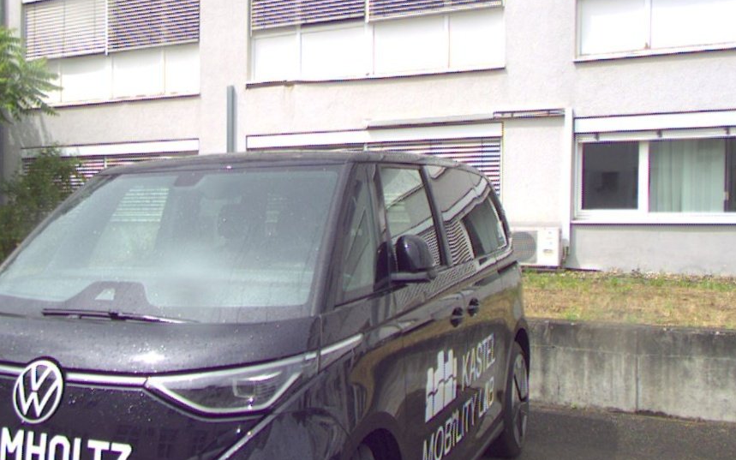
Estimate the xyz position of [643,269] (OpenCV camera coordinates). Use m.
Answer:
(3.39, 0.49, 11.78)

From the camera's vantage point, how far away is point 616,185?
1285 centimetres

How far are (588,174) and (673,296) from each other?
6011 millimetres

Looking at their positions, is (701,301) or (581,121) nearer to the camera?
(701,301)

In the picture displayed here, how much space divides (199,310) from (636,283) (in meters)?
8.45

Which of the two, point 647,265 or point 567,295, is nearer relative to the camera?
point 567,295

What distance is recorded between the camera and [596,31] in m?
12.8

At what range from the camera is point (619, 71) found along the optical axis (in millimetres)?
12648

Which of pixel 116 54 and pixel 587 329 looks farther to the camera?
pixel 116 54

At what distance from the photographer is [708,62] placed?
12290 millimetres

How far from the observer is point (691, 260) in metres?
12.4

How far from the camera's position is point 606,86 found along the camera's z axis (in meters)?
12.7

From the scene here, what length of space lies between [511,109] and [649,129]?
71.3 inches

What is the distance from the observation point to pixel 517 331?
6.34 m

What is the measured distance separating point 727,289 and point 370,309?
7.93m

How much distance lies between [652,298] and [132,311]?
7.39 meters

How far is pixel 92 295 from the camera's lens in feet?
10.3

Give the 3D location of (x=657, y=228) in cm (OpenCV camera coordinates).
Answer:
(378, -2, 1251)

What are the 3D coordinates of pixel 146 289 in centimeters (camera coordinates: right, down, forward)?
(-86, 22, 321)

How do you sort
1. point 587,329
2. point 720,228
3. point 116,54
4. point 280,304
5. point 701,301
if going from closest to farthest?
point 280,304 → point 587,329 → point 701,301 → point 720,228 → point 116,54

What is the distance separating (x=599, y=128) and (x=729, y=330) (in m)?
6.11

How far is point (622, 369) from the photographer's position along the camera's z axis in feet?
24.1

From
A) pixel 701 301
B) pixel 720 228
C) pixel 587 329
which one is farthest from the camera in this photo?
pixel 720 228
